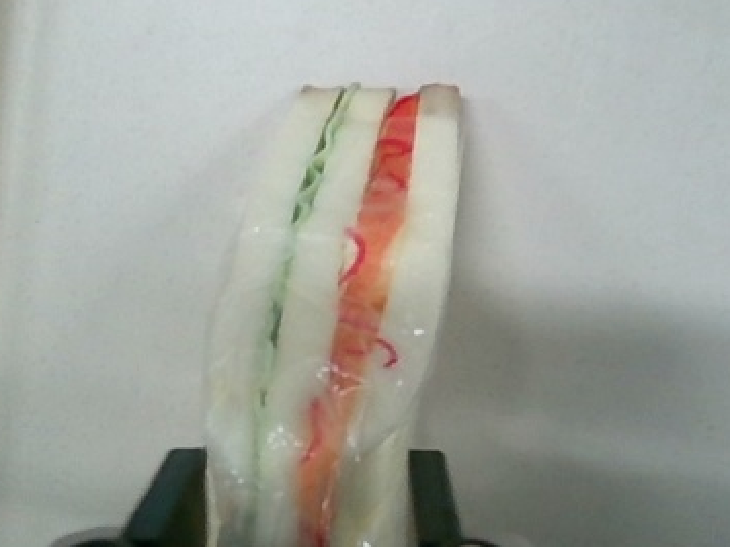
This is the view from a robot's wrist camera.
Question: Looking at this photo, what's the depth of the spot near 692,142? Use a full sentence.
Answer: In this image, the depth of the spot near 692,142 is roughly 22.1 cm.

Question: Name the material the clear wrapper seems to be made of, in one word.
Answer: Plastic

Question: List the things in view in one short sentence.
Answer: There is a wrapped sandwich, two dark gripper fingers and a pale surface.

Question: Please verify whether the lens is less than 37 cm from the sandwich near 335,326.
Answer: yes

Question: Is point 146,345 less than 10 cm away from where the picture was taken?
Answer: no

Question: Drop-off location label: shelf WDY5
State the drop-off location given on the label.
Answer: Shelf WDY5

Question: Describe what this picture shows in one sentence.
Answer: A wrapped sandwich with green and orange-red fillings sits between two dark gripper fingers against a plain whitish surface.

